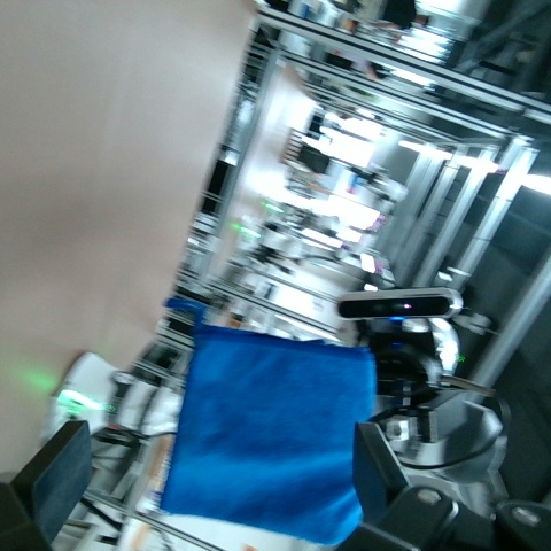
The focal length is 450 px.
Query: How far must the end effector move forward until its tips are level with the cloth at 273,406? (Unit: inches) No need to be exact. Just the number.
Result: 4
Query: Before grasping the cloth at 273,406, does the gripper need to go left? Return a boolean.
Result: false
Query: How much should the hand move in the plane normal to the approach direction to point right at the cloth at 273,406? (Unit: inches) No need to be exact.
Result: right by 1, down by 1
